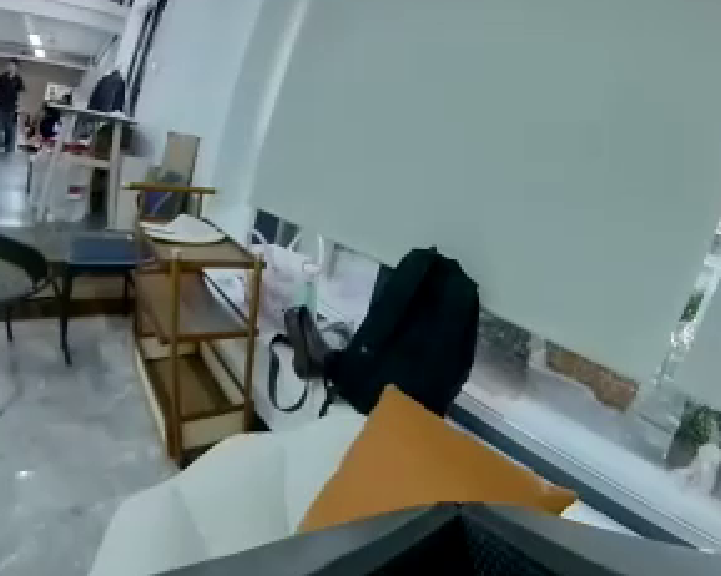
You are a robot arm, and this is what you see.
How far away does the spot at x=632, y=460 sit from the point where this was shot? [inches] That's 35.6 inches.
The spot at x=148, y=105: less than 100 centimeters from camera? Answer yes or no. No.
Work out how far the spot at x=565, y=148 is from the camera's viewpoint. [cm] Close to 76.2 centimeters.
